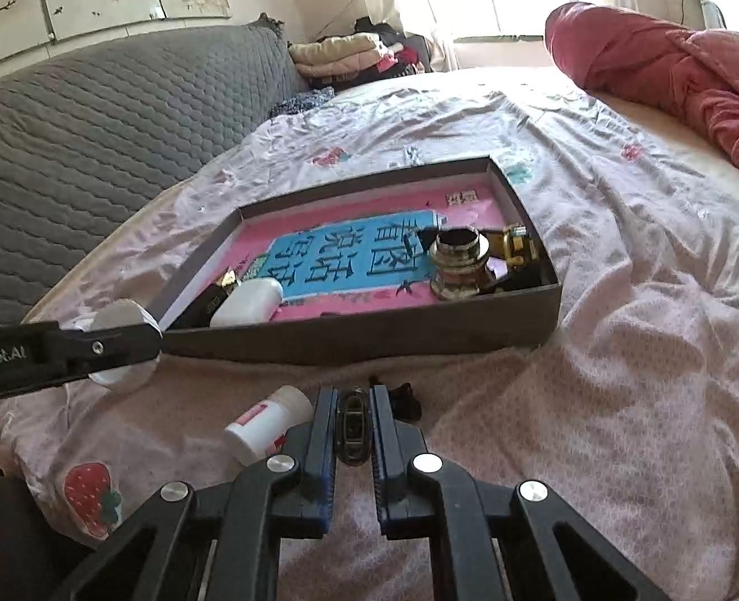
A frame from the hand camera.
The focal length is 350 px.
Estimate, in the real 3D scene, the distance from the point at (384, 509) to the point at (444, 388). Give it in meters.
0.112 meters

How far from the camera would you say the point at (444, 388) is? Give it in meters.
0.171 meters

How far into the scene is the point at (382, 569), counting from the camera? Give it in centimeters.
10.4 centimeters

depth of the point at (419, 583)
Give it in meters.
0.098 meters

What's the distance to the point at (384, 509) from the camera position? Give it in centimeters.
6.5 centimeters

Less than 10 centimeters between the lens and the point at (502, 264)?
no

